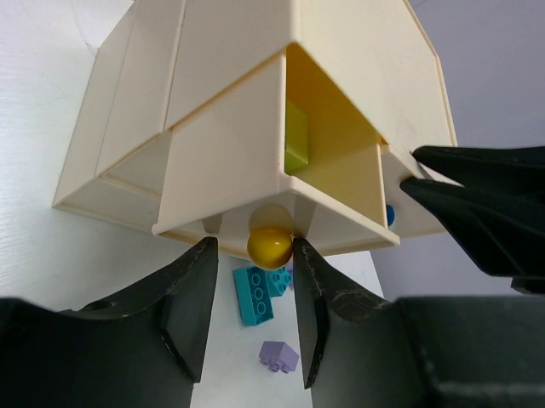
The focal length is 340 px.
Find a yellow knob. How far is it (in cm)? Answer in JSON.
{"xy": [269, 244], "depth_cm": 13.4}
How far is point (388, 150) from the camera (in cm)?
16.1
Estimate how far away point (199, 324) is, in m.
0.108
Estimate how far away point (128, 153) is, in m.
0.182
